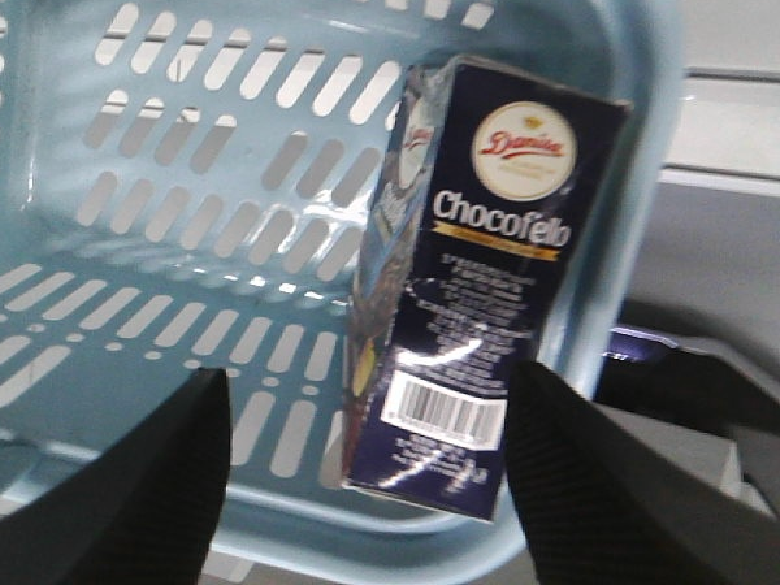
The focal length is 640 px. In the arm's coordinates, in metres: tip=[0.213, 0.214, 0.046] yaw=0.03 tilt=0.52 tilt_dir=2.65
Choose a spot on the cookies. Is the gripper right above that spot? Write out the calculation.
Cookies: at (481, 287)
Spot straight below the gripper: (464, 337)
Gap right in the image: about 0.004 m
Gap up in the image: about 0.015 m
Image right, in the arm's axes = (cos(yaw), sin(yaw)) = (cos(0.03), sin(0.03)) = (1.000, 0.030)
Image up, in the arm's axes = (-sin(yaw), cos(yaw)) = (-0.030, 1.000)
Move = gap right * image right + gap up * image up = 0.004 * (1.000, 0.030) + 0.015 * (-0.030, 1.000) = (0.004, 0.015) m
Goal = tip + move = (0.213, 0.214) + (0.004, 0.015) = (0.217, 0.229) m
Length of the move = sqrt(0.004^2 + 0.015^2) = 0.016 m
Lined up (within 0.02 m)? 0.016 < 0.02, so yes
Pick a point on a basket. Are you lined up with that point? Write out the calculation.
Basket: at (646, 117)
Spot straight below the gripper: (464, 337)
Gap right in the image: about 0.041 m
Gap up in the image: about 0.060 m
Image right, in the arm's axes = (cos(yaw), sin(yaw)) = (cos(0.03), sin(0.03)) = (1.000, 0.030)
Image up, in the arm's axes = (-sin(yaw), cos(yaw)) = (-0.030, 1.000)
Move = gap right * image right + gap up * image up = 0.041 * (1.000, 0.030) + 0.060 * (-0.030, 1.000) = (0.039, 0.061) m
Goal = tip + move = (0.213, 0.214) + (0.039, 0.061) = (0.252, 0.275) m
Length of the move = sqrt(0.039^2 + 0.061^2) = 0.072 m
Lined up (within 0.02 m)? 0.072 >= 0.02, so no
